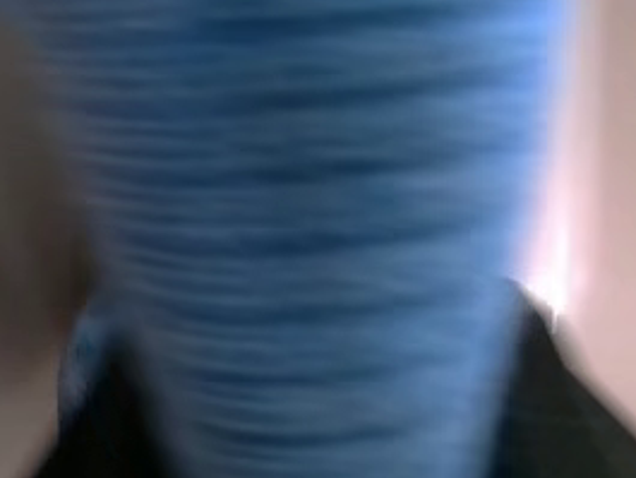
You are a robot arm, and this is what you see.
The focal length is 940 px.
So how far away from us is the light blue socks near (x=298, y=164) in this picture? In cm, please. Digits only.
Answer: 5.3
I want to know how far point (x=289, y=159) is from the camera. In cm, please. Digits only.
Answer: 5.3
Estimate the distance from the camera to point (x=205, y=18). In cm, please. Digits only.
Answer: 5.2
I want to know how far point (x=356, y=210) is from the camera. In cm, please. Digits only.
Answer: 5.4
